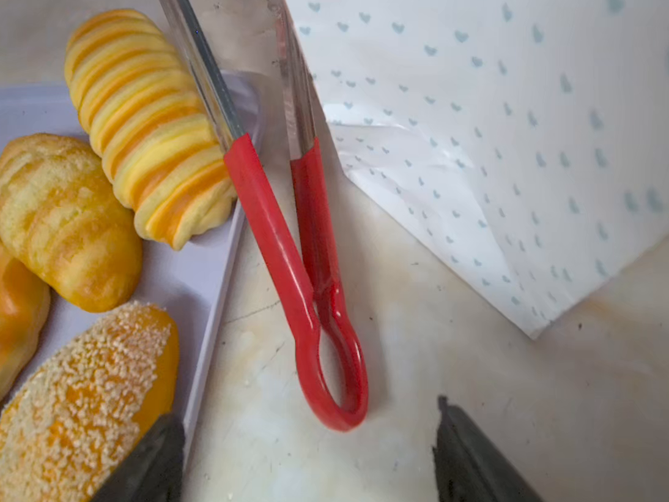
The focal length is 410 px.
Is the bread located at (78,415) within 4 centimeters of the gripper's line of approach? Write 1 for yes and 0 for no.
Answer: 0
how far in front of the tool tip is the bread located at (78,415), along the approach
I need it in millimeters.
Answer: approximately 40 millimeters
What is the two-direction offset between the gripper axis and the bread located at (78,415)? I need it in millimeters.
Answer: 81 millimeters to the left and 41 millimeters down
